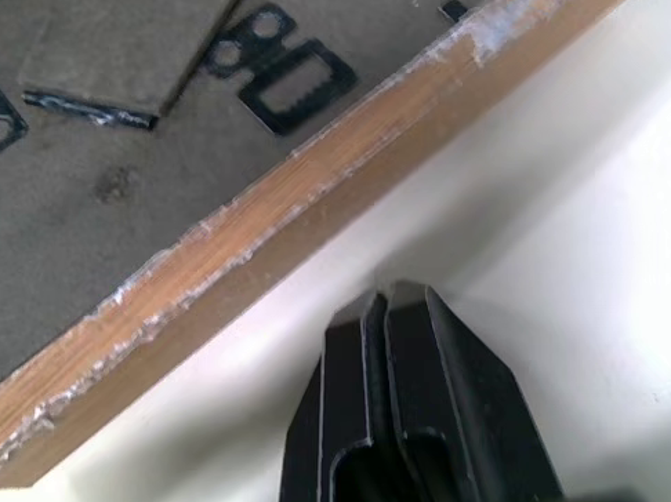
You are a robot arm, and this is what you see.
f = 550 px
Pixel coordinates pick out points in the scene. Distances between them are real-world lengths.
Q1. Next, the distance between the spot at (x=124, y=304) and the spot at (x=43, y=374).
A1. 0.016 m.

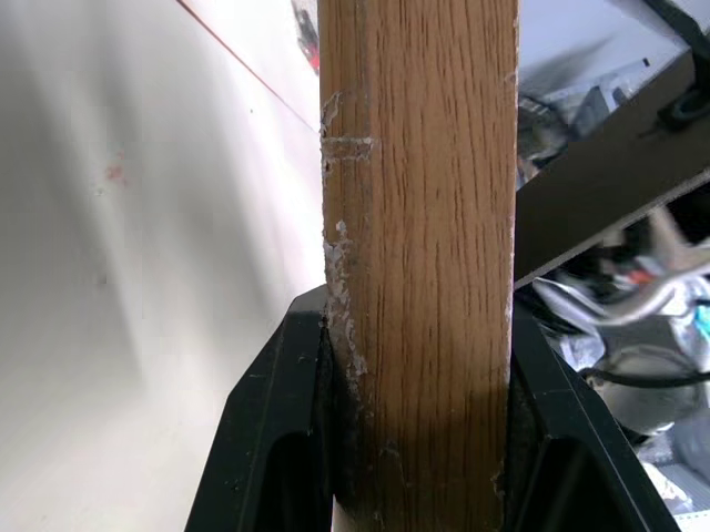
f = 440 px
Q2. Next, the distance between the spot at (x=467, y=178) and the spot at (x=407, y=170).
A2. 0.009 m.

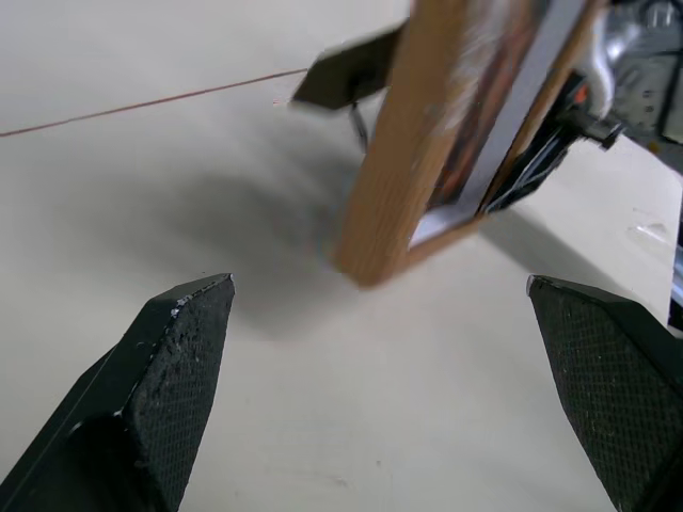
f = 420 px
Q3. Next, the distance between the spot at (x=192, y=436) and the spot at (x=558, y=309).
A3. 0.078 m.

